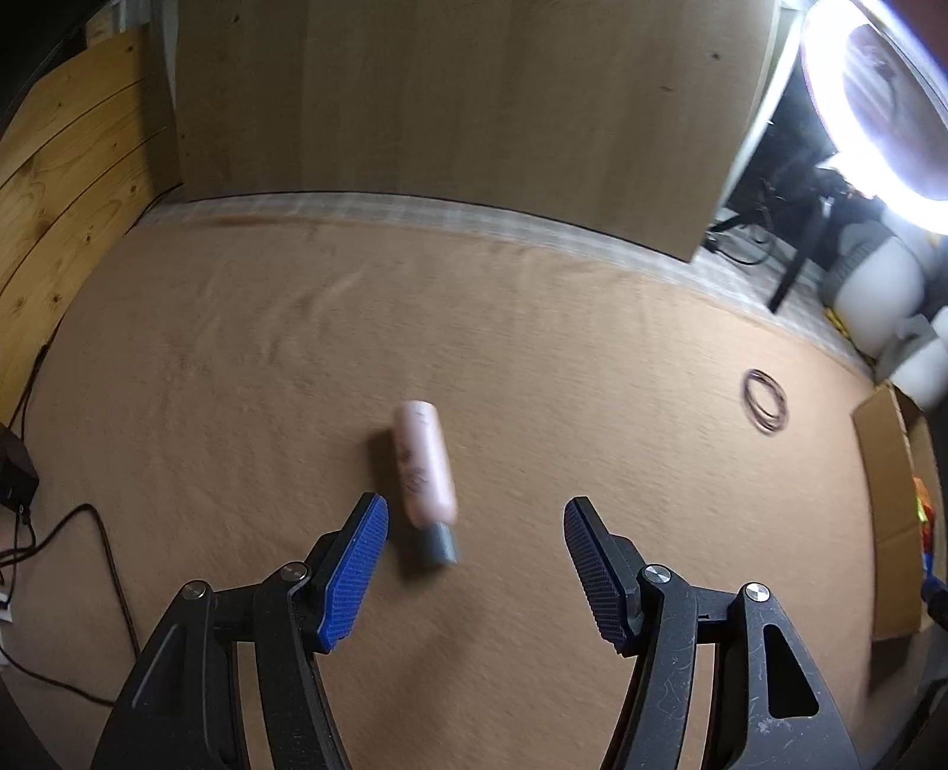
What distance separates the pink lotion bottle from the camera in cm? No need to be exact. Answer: 14
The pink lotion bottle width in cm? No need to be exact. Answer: 2
